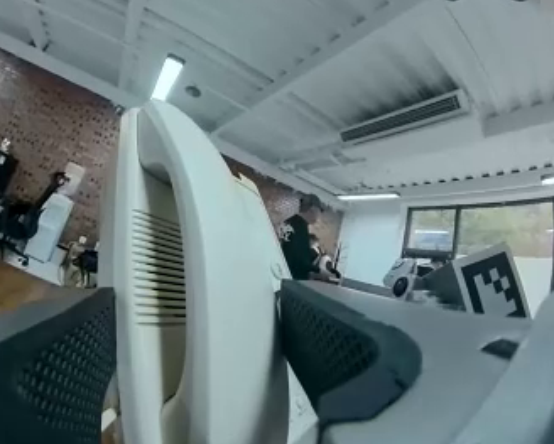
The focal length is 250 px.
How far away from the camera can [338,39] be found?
1777 mm

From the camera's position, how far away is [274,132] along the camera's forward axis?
12.041 feet

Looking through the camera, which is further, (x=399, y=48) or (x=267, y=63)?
(x=267, y=63)

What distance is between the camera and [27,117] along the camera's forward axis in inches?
86.29

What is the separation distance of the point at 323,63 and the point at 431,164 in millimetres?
2659

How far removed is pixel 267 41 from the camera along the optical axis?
77.35 inches

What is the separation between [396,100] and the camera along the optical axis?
2.458 metres

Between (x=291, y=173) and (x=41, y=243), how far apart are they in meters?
4.152

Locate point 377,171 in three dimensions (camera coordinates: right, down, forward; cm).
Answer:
(172.4, -79.0, 434.1)

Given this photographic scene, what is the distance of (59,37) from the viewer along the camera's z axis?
2.015 meters

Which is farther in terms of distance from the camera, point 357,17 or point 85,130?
point 85,130

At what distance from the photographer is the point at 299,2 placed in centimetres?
149.6

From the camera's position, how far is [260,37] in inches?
75.82

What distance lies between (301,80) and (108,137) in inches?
108.80

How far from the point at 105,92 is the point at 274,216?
3.561m

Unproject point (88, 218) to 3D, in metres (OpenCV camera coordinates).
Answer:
(-2.511, 0.087, 2.893)

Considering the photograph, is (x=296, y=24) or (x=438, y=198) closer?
(x=296, y=24)
